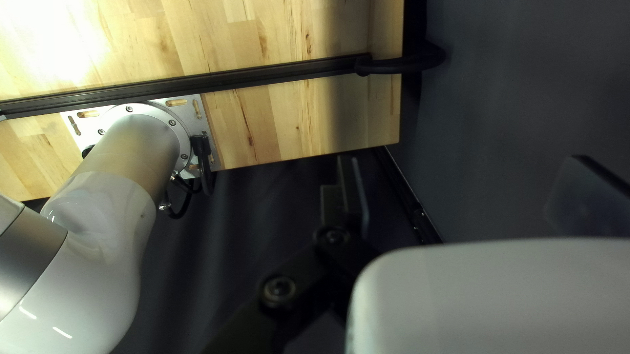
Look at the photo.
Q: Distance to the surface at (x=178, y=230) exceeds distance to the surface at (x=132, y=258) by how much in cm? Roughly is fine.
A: The surface at (x=178, y=230) is farther by 44 centimetres.
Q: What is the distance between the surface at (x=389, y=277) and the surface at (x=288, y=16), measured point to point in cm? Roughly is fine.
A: Looks like 43 centimetres.
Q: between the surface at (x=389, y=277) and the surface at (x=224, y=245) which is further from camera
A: The surface at (x=224, y=245) lies farther out.
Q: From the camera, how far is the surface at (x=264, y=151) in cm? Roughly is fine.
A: Approximately 54 centimetres.
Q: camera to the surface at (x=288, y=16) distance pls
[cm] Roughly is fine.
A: 44 centimetres, roughly.
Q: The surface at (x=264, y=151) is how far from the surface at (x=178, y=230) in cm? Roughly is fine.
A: Approximately 33 centimetres.
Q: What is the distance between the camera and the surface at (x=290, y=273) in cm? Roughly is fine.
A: 10 centimetres from the camera.
